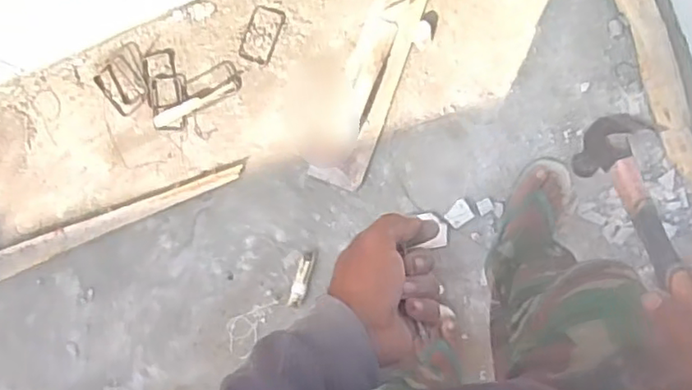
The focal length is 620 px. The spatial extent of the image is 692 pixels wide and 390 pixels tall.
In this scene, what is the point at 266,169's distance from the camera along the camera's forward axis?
140.0 centimetres

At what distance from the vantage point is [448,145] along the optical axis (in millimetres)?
1339

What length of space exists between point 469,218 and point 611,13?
1.653ft

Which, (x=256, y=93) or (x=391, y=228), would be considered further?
(x=256, y=93)

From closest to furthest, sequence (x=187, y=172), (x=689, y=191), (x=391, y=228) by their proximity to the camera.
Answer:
(x=391, y=228)
(x=689, y=191)
(x=187, y=172)

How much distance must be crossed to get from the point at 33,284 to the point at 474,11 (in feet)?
3.838

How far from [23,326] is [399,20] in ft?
3.655

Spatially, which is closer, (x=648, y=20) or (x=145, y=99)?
(x=648, y=20)

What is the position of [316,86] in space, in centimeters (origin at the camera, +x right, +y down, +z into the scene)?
(-6.7, -23.9, 139.3)

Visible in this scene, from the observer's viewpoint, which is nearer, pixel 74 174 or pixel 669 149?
pixel 669 149

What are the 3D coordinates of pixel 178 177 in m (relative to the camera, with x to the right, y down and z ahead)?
(-0.380, -0.040, 1.412)

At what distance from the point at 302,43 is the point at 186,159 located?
36.7 centimetres

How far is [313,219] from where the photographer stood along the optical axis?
1.402m

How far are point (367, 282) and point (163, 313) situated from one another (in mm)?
1055

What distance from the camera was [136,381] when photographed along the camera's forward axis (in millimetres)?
1411

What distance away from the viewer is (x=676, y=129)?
1279 mm

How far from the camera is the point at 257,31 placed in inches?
55.43

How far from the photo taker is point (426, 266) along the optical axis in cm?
52.4

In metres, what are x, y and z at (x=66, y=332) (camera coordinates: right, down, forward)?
(-0.652, 0.322, 1.433)

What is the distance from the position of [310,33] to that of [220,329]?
0.692 meters

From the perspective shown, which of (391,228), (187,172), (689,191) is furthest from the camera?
(187,172)

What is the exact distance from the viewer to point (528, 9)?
133.4 cm

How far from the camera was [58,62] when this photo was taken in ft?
4.788
